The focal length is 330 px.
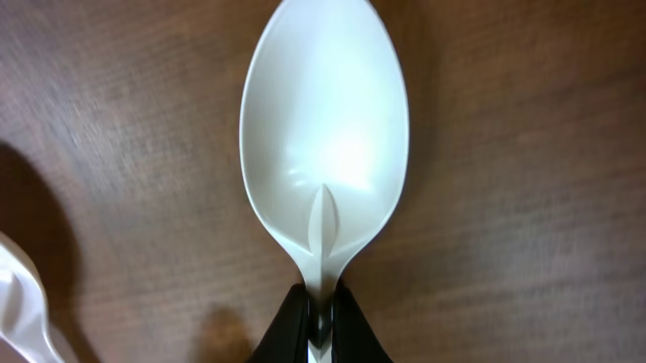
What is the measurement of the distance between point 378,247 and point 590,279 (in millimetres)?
61

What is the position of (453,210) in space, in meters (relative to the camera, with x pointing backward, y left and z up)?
(-0.088, -0.036, -0.008)

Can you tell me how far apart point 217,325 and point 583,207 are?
0.111 meters

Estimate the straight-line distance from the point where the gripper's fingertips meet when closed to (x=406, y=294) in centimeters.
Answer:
2.5

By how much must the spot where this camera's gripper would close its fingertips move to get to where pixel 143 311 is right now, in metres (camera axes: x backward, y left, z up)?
(-0.009, 0.056, -0.007)

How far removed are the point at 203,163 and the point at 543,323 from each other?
0.356 ft

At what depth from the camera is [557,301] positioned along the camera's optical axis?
0.093m

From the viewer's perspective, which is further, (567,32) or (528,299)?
(528,299)

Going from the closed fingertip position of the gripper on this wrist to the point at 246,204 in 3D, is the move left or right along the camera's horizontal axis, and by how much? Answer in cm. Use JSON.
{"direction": "left", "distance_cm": 2.0}

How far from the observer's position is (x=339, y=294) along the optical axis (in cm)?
8.4

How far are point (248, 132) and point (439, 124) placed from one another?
4.8 centimetres

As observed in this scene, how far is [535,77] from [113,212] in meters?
0.118

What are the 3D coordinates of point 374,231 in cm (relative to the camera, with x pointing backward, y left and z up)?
(-8.5, -1.4, -1.3)

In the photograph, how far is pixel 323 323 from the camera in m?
0.090

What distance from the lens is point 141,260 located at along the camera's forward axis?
0.099 m

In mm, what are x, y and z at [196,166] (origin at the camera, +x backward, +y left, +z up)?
(-89, 34, 4)

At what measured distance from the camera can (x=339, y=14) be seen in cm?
7.3

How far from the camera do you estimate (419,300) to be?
3.77 inches

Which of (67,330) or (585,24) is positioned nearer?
(585,24)

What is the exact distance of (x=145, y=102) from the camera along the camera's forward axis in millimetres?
85

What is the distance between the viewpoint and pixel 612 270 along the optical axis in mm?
90

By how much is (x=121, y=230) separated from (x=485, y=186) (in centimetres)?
10.3

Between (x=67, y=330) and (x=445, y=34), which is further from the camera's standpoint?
(x=67, y=330)

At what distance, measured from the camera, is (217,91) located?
83 millimetres
